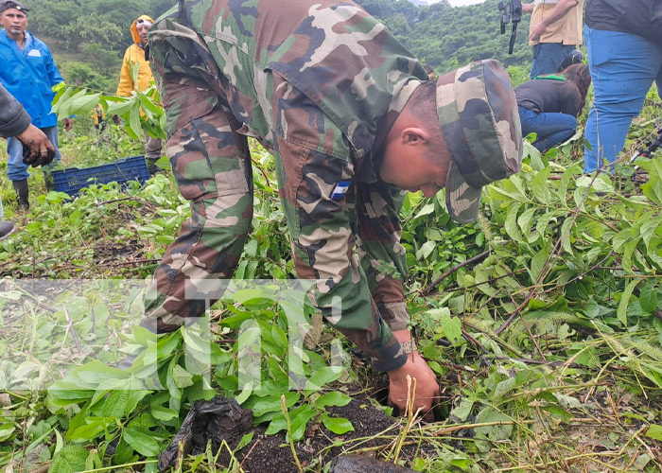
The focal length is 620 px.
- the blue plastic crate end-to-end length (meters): 0.7
